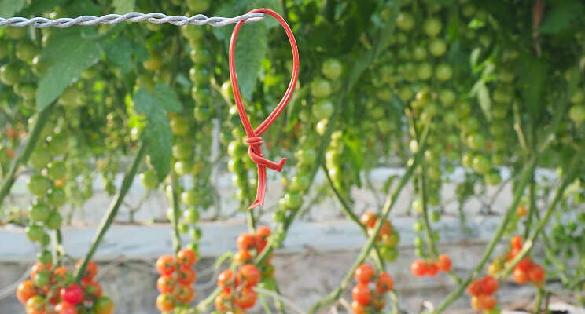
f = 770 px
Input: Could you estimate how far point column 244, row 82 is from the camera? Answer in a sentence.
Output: I'd estimate 33.3 in.
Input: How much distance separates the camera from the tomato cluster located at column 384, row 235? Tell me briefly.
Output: About 53.3 in from the camera.
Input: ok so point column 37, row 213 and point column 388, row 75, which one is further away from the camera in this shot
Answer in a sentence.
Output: That's point column 388, row 75.
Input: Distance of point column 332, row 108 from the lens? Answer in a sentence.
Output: Its depth is about 42.4 in.
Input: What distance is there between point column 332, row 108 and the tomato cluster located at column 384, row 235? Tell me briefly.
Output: Looks like 14.3 in.
